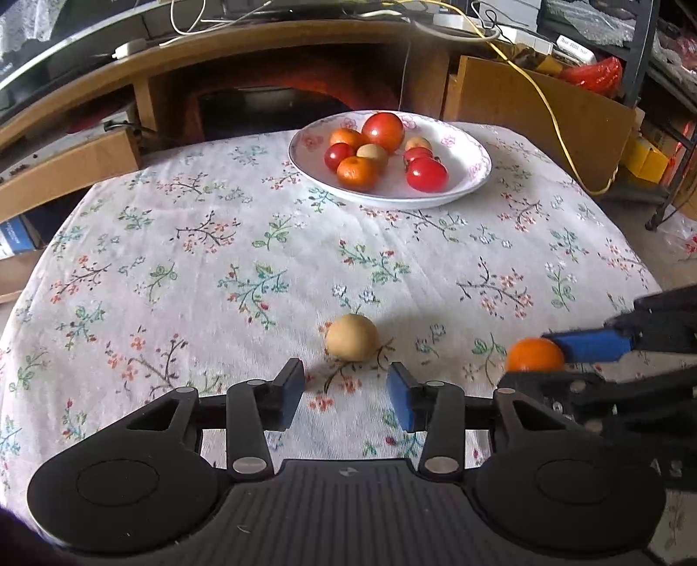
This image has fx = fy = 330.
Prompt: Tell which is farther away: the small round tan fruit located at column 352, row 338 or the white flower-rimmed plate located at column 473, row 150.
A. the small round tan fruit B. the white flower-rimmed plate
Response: B

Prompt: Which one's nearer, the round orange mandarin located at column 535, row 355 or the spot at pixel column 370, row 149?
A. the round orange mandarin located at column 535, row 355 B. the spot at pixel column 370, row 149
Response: A

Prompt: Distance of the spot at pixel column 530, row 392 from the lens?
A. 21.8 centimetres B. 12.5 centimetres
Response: B

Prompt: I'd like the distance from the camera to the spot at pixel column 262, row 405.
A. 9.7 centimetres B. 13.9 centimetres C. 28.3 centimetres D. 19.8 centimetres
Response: A

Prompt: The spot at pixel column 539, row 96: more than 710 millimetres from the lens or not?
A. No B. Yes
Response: A

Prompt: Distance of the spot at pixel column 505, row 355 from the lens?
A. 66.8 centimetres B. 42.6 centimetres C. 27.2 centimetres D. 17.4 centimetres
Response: D

